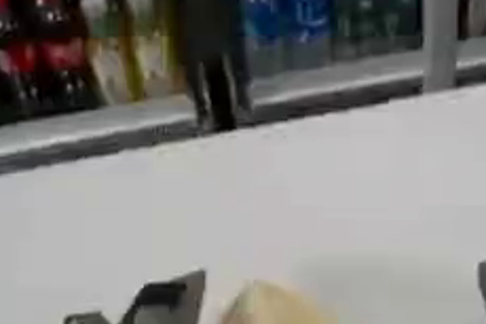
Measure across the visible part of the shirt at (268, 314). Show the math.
Physical size ~ 3.9 cm
Edges: (222, 314), (328, 314)
Size in the image = 328 - 222 = 106 px
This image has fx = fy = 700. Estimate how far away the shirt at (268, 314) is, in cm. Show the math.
Depth = focal length * physical size / size in the image = 700 * 3.9 / 106 = 25.8 cm
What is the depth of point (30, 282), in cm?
29.1
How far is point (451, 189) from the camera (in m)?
0.323
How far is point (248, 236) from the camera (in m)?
0.305
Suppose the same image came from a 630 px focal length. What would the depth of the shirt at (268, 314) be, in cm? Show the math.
Depth = focal length * physical size / size in the image = 630 * 3.9 / 106 = 23.2 cm
